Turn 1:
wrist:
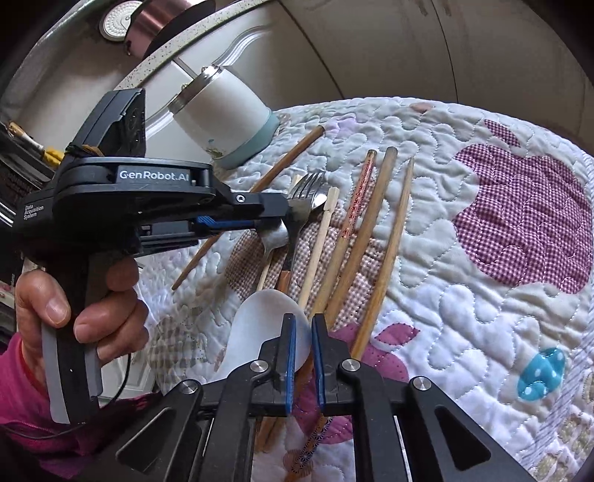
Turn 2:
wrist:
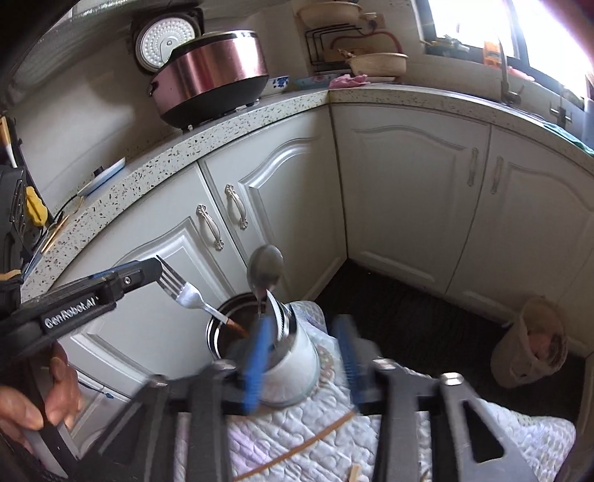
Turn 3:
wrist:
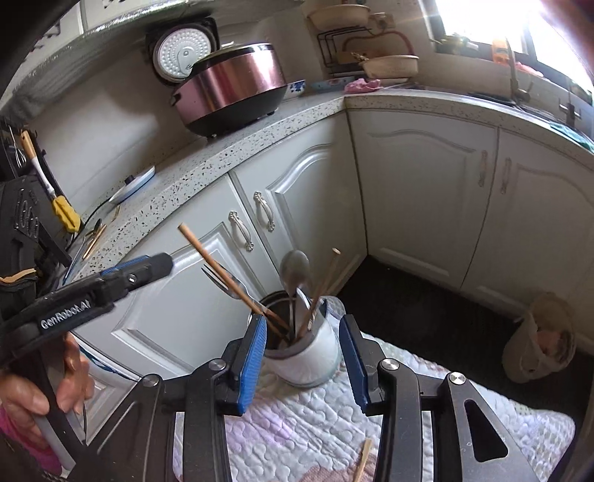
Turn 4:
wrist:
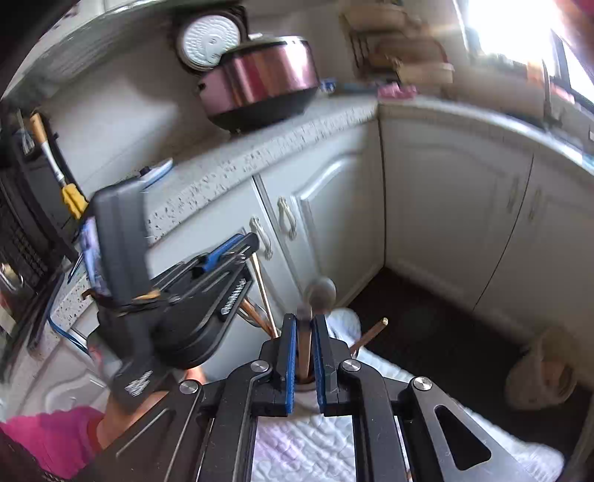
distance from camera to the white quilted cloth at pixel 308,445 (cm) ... 24.5
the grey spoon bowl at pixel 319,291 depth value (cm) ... 24.6
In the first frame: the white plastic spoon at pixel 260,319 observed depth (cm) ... 13.4
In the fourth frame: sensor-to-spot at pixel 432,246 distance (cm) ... 72.0
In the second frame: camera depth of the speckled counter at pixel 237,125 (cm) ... 35.4
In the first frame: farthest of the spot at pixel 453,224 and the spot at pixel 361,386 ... spot at pixel 453,224
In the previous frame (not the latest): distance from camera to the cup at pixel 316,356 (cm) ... 24.7
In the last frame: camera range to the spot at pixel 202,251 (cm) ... 38.0
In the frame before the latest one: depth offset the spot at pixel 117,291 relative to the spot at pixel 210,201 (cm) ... -29.4
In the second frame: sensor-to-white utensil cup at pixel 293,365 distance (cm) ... 19.6
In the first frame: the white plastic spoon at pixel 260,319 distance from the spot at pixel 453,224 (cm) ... 13.3
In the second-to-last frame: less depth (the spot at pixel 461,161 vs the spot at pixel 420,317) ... spot at pixel 461,161
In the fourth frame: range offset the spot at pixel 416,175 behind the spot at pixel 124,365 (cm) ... 51.9
